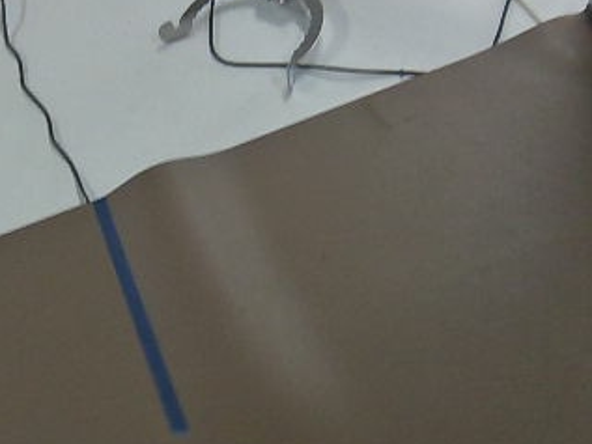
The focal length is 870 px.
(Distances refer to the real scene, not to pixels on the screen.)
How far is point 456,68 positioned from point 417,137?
67 mm

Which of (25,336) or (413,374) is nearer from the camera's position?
(413,374)

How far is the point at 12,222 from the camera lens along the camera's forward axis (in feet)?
2.404

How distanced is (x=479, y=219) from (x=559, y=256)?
0.051m

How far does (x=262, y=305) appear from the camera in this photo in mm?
529

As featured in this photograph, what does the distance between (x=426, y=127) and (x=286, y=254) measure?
13.2 cm

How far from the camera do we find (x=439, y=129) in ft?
1.954

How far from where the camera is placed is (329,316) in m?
0.519

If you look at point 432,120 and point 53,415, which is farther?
point 432,120

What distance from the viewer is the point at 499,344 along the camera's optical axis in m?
0.498

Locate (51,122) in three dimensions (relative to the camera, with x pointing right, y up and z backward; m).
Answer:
(-0.229, 0.095, -0.802)

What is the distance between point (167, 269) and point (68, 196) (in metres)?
0.230

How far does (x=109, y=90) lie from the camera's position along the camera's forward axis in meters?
0.818

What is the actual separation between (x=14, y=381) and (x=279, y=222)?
195 millimetres

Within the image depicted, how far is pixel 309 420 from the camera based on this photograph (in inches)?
18.91

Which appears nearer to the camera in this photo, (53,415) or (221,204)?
(53,415)

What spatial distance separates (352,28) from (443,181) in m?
0.302

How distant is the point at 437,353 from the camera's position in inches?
19.62

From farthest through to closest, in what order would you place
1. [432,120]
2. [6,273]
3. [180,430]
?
[432,120], [6,273], [180,430]

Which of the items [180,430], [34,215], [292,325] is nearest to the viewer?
[180,430]

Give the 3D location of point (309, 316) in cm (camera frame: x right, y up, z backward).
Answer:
(0.8, -5.6, -52.1)

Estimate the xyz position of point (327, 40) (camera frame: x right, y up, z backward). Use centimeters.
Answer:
(2.8, 16.6, -82.0)

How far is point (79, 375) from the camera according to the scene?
1.675ft
